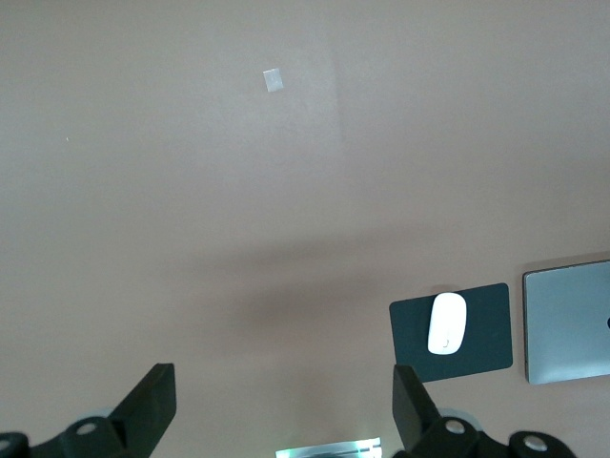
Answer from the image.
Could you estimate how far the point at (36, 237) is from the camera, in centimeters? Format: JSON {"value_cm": 59.2}
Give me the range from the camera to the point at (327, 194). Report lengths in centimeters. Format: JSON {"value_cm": 58.9}
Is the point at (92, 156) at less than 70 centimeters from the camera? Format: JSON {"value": true}
